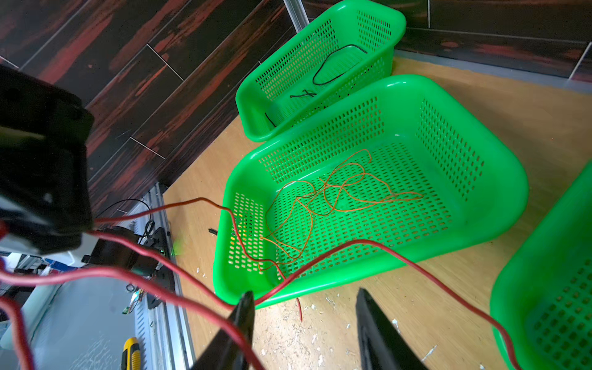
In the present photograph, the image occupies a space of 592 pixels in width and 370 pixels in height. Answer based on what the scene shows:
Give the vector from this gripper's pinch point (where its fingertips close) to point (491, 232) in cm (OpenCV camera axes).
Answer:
(17.0, -0.8, 9.0)

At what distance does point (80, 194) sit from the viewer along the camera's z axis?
11.3 centimetres

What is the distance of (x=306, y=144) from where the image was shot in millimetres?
379

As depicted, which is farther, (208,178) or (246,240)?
(208,178)

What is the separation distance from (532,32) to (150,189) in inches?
39.79

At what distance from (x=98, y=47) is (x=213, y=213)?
0.47 m

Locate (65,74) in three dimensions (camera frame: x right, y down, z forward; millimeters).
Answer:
(-572, -244, 498)

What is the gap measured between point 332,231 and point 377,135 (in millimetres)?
187

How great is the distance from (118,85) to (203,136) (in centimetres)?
25.1

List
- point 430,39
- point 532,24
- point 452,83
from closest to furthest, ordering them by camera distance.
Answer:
point 532,24 → point 452,83 → point 430,39

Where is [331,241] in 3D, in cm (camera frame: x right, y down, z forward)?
(4.9, 9.1, 33.9)

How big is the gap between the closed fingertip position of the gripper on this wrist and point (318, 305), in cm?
25.7

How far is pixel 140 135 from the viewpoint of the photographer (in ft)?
2.11

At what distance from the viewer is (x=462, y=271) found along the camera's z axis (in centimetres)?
25.8

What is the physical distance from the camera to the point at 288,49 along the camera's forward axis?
0.53 m

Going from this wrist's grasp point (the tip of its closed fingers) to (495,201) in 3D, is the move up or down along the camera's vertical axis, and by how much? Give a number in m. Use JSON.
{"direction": "up", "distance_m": 0.033}

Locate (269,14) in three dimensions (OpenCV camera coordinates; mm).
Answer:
(-109, -516, 677)

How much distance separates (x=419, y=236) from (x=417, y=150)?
138 mm

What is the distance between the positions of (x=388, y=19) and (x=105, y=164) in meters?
0.84

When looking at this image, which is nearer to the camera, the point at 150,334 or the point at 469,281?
the point at 469,281

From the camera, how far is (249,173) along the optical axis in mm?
391

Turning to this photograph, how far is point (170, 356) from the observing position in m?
0.39

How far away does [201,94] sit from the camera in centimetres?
68.0

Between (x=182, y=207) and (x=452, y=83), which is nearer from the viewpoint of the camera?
(x=452, y=83)

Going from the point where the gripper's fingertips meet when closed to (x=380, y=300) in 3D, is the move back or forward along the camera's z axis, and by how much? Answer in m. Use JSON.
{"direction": "forward", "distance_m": 0.189}

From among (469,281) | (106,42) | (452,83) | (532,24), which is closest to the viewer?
(469,281)

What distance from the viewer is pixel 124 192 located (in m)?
0.70
